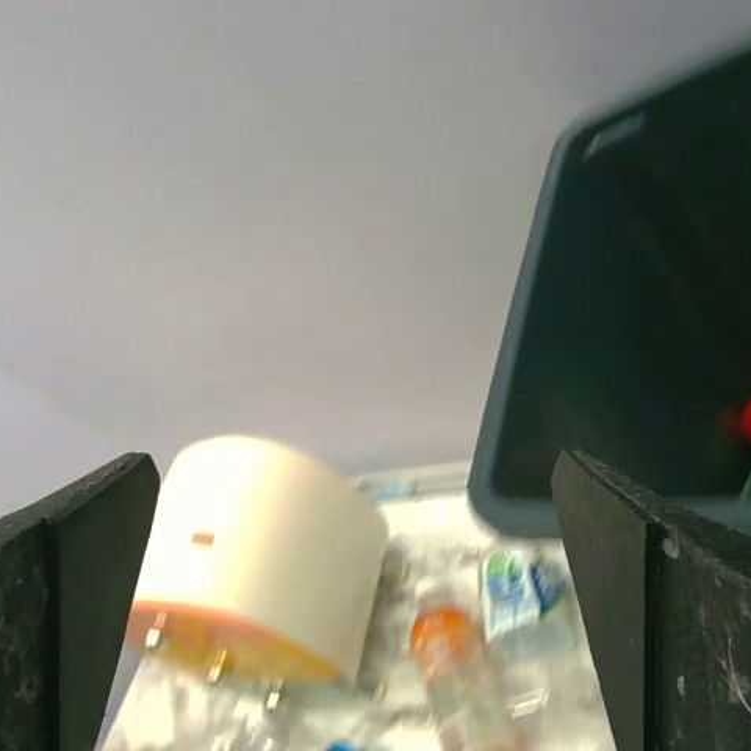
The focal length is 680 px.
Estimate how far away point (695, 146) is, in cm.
38.1
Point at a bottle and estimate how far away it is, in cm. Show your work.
Position in the image: (467, 703)
Opposite edges: (426, 683), (487, 661)
Size in pixels = √((487 - 426)² + (683 - 661)²) = 65 px
True size ≈ 5.3 cm
Depth = focal length · true size / size in pixels = 680 · 5.3 / 65 = 55.4 cm
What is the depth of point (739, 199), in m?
0.397
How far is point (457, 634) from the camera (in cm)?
58.7
